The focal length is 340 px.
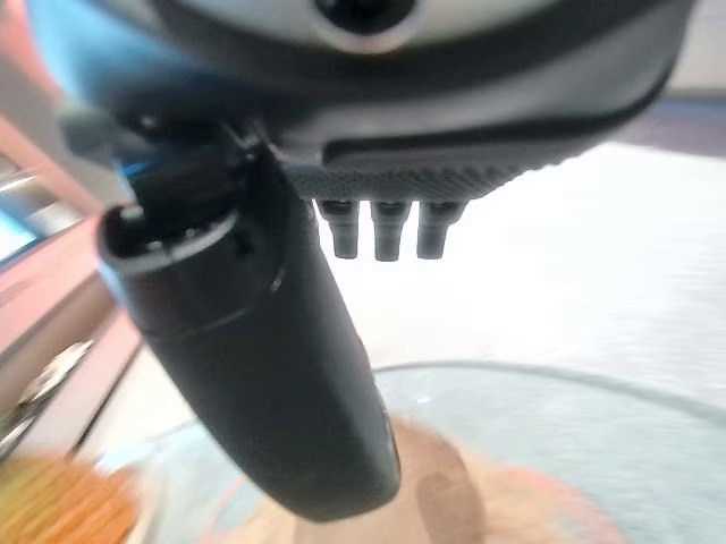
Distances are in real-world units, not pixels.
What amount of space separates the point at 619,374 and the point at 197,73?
0.795ft

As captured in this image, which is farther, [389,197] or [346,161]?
[389,197]

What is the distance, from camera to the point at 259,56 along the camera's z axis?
42 mm

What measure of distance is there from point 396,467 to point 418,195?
0.08 meters

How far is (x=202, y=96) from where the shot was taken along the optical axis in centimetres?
4.7

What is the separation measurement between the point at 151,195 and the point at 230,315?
2.1 cm

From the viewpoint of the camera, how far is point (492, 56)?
0.04m

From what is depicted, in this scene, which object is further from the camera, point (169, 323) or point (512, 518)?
point (512, 518)

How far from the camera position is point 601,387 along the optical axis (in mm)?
197

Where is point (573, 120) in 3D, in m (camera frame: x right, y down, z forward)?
(0.031, -0.024, 0.051)

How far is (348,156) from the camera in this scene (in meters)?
0.06

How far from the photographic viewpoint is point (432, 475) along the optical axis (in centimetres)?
17.6

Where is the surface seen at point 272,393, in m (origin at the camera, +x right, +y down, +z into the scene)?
(-0.016, 0.021, 0.063)

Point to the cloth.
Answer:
[477,499]

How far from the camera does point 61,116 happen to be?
50 mm

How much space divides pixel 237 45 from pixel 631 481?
0.720ft

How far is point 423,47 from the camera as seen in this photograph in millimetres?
42

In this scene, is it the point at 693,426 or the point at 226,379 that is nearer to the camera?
the point at 226,379
